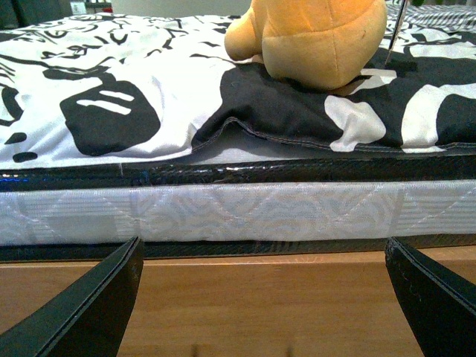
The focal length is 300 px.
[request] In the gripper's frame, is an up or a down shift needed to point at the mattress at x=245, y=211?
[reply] down
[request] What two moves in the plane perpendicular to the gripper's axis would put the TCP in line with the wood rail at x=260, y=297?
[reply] 1.2 centimetres to the right, then 15.0 centimetres down
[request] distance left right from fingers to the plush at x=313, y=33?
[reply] 4.6 centimetres to the right
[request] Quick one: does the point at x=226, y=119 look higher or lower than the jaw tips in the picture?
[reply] higher
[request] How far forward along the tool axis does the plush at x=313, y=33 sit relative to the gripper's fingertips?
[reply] 16.1 centimetres
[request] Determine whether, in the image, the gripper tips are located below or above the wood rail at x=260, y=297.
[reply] above
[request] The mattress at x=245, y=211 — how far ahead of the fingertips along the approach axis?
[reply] 11.7 centimetres
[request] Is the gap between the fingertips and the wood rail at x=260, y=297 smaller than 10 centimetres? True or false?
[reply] false
